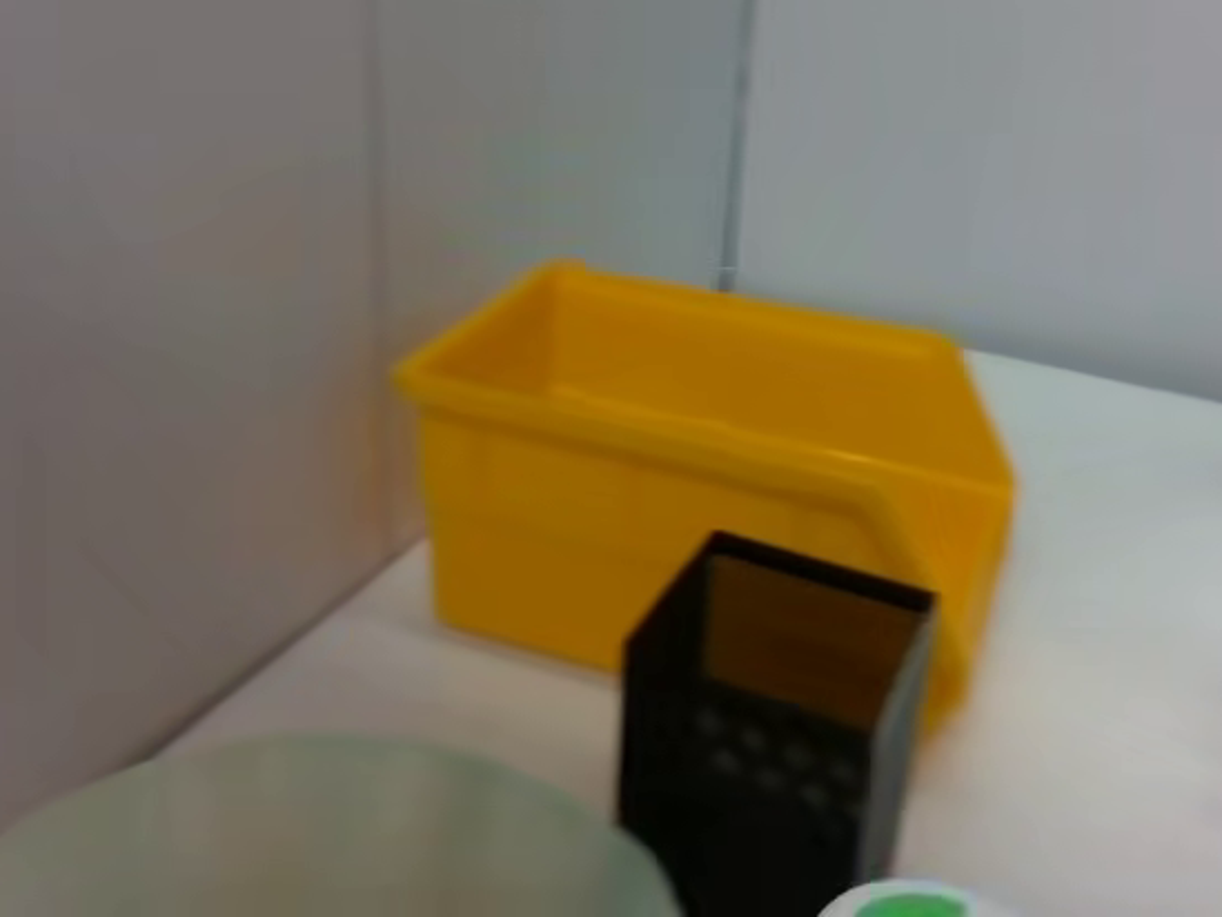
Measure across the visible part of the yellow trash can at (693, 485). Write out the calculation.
Physical size ≈ 22.8 cm
Edge pixels: (421, 433), (1003, 545)
Apparent size = √((1003 − 421)² + (545 − 433)²) = 593 px
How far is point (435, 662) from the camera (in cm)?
53.6
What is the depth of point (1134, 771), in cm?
49.6
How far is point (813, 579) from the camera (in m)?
0.42
